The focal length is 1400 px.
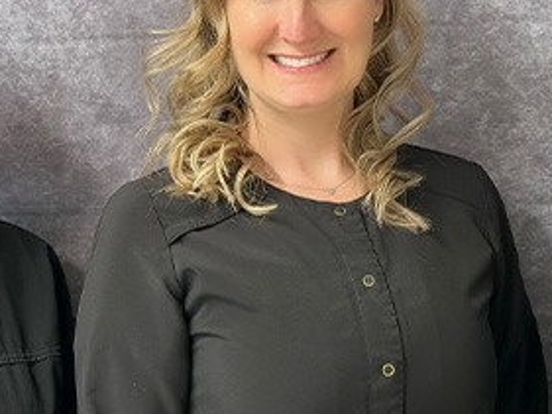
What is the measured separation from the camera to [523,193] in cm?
270

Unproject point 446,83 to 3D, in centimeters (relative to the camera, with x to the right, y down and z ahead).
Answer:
(33, -24, 271)

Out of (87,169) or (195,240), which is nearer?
(195,240)

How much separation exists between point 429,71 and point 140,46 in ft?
1.90

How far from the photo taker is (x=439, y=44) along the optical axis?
2.70 meters

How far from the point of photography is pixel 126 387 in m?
2.20

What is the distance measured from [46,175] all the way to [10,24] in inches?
12.4

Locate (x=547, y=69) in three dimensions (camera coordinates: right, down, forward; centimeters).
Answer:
(52, -26, 266)

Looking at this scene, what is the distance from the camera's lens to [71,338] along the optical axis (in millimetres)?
2658

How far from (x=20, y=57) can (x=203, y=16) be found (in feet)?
2.14

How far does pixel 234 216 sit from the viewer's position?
2280 mm

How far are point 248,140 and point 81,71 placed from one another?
590mm

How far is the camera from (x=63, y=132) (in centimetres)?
287

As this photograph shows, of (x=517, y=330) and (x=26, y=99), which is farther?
(x=26, y=99)

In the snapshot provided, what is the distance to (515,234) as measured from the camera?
2721 millimetres

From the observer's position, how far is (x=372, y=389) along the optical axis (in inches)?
85.8

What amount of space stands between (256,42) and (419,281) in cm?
47

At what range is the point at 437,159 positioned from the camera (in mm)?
2462

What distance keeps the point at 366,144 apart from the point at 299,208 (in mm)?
189

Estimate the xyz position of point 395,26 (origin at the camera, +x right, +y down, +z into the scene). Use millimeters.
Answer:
(207, -312, 2419)

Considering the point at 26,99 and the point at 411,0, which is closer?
the point at 411,0
